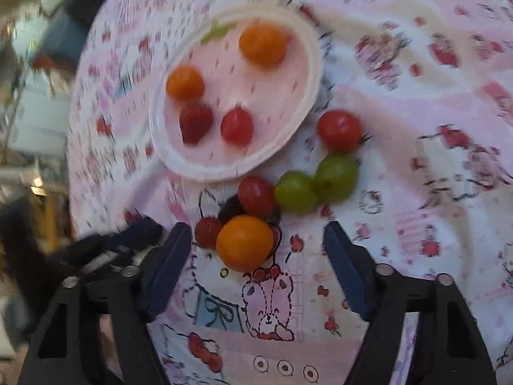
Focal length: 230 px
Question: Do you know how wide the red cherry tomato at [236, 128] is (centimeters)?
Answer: 2.9 centimeters

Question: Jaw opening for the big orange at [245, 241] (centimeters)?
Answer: 3.8 centimeters

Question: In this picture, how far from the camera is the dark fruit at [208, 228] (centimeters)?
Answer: 18.4 centimeters

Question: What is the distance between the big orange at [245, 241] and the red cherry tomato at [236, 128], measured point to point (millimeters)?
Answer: 94 millimeters

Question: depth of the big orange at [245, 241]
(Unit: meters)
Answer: 0.149 meters

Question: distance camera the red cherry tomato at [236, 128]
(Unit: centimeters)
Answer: 19.1 centimeters

